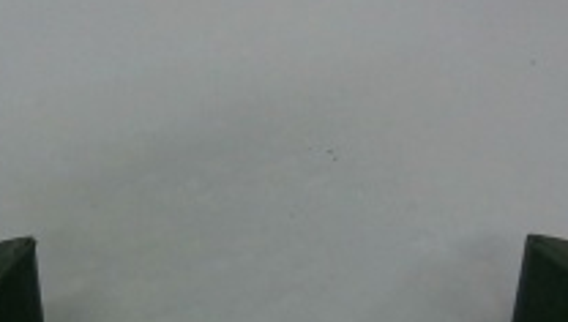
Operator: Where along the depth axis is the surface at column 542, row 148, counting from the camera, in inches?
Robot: 5.3 inches
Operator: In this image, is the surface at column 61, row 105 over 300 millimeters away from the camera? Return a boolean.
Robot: False
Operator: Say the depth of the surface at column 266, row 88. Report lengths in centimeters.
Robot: 13.7 centimeters
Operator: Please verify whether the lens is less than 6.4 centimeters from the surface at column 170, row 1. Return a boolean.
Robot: False
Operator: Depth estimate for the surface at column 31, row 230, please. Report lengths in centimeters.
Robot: 11.2 centimeters
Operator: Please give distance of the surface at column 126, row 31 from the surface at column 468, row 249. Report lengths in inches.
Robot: 3.6 inches
